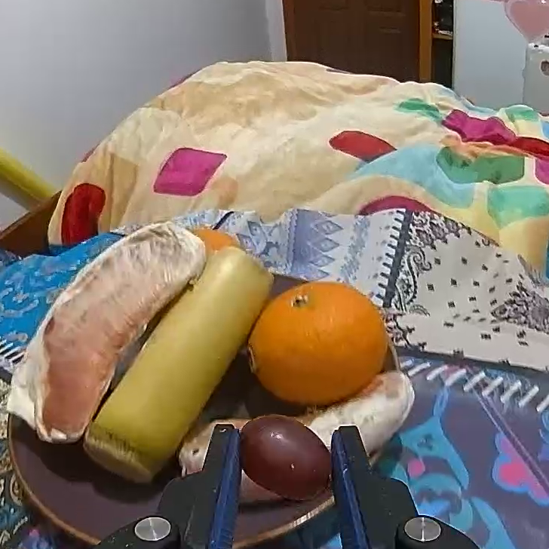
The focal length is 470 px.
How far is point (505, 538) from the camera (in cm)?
15.9
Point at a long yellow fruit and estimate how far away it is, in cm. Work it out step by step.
Location: (191, 348)
Edge pixels: (146, 340), (215, 387)
Span in pixels = sqrt((215 - 146)^2 + (387 - 340)^2) = 83 px
Real span ≈ 3.5 cm
Distance from the camera = focal length * real span / span in pixels = 470 * 3.5 / 83 = 19.8 cm
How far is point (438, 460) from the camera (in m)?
0.194
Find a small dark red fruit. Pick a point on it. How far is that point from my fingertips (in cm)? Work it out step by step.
Where the fingertips would meet: pixel (284, 458), depth ≈ 12.9 cm
Small dark red fruit: pixel (283, 456), depth ≈ 11.4 cm
Ahead = object depth - fingertip depth = 11.4 - 12.9 = -1.5 cm
Right of the fingertips ≈ 0.0 cm
Down from the fingertips ≈ -0.5 cm
Distance = sqrt(ahead^2 + right^2 + down^2) = sqrt((-1.5)^2 + 0.0^2 + (-0.5)^2) = 1.6 cm
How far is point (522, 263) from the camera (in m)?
0.382
